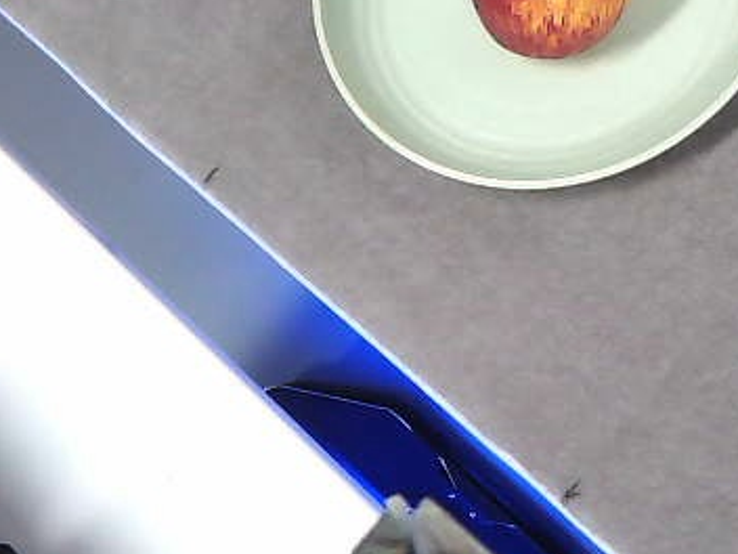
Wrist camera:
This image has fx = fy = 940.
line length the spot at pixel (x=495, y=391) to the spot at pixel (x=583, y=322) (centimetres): 5
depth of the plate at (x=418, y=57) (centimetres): 44
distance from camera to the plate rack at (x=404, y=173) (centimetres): No plate rack visible
